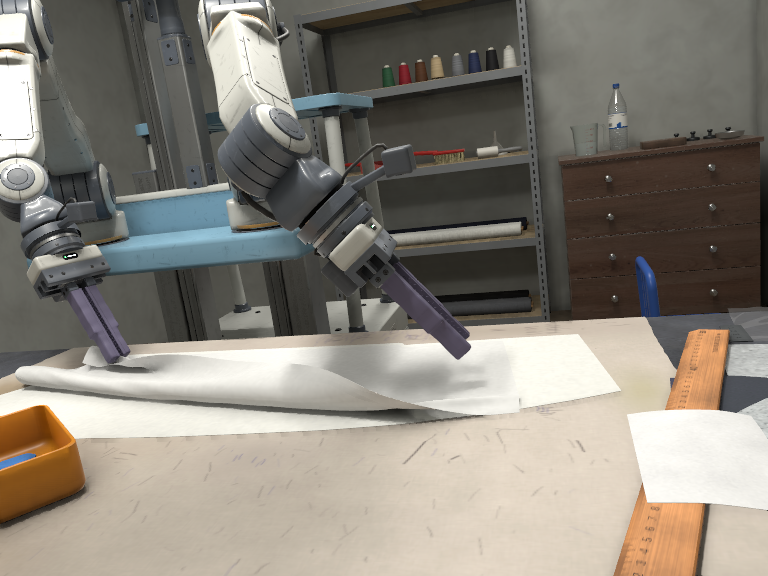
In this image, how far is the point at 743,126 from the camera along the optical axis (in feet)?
10.227

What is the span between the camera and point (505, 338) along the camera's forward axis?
0.704m

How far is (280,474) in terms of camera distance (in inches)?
18.49

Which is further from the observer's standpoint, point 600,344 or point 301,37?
point 301,37

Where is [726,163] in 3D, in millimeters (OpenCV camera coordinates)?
(1501, -546, 2782)

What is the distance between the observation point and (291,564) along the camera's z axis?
36.4cm

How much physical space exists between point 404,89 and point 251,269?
5.081 ft

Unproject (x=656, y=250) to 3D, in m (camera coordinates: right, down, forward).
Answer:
(1.263, -0.174, 2.941)

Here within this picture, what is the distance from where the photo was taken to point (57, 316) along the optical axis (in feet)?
10.353

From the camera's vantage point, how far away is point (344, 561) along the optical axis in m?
0.360

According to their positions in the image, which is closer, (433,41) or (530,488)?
(530,488)

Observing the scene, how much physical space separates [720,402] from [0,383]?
0.802 metres

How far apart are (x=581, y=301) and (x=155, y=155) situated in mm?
2308

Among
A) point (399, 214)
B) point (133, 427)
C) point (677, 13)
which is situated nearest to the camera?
point (133, 427)

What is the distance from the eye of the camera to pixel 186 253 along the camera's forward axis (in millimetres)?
1070

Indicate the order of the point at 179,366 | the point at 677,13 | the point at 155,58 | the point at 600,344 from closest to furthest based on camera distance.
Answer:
the point at 600,344
the point at 179,366
the point at 155,58
the point at 677,13

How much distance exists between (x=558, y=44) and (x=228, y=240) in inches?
107.34

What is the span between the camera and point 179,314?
1.380m

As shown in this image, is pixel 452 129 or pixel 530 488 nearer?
pixel 530 488

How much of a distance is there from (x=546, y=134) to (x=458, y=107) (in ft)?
1.609

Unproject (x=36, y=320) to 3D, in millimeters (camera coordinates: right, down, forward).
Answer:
(-1658, 155, 3028)

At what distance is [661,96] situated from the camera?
317.4 centimetres

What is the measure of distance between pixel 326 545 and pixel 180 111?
3.359 feet
